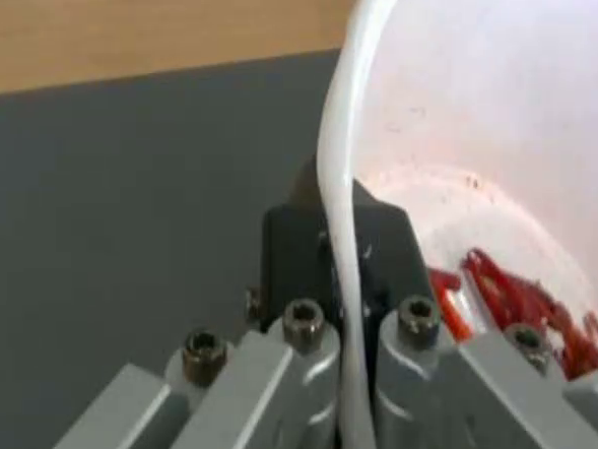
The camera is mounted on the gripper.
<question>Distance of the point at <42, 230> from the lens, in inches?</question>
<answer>About 13.0 inches</answer>
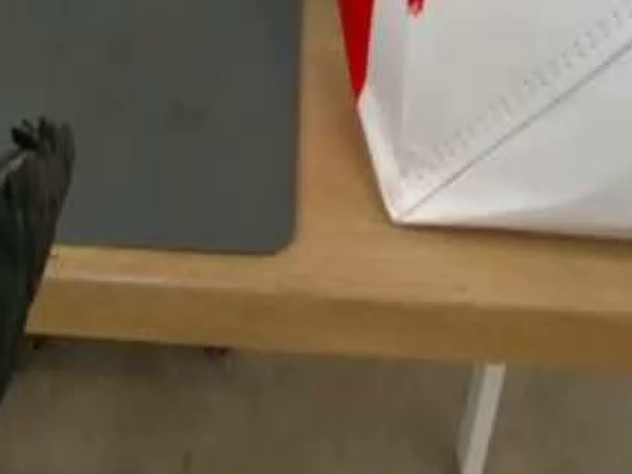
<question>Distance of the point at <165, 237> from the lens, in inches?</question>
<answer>About 11.9 inches</answer>
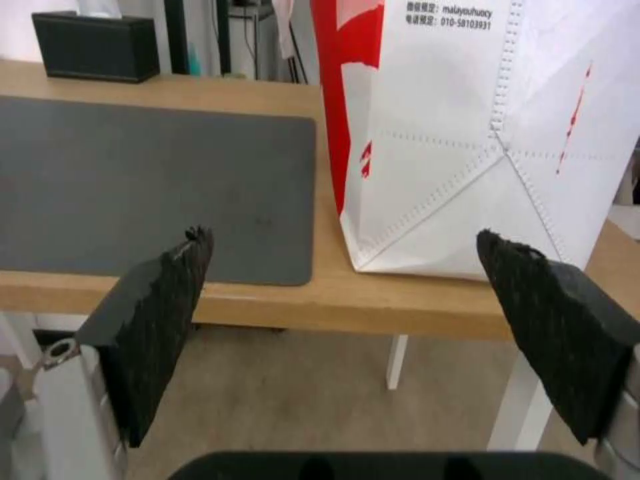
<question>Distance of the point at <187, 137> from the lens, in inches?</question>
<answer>About 20.7 inches</answer>
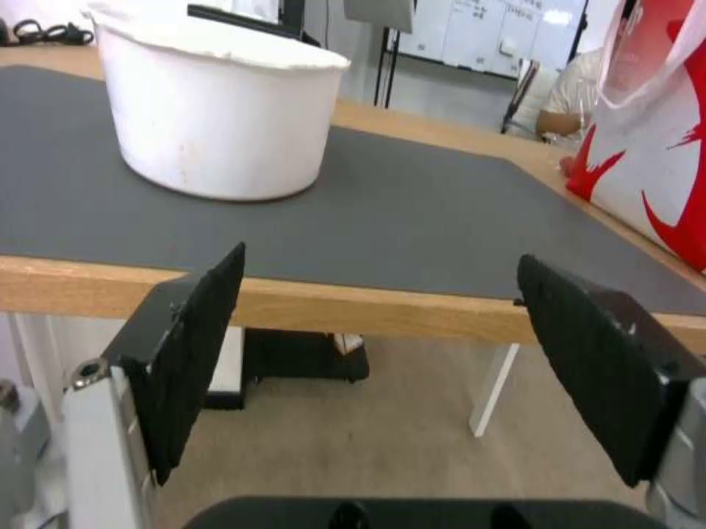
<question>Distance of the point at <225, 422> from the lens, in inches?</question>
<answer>About 45.7 inches</answer>
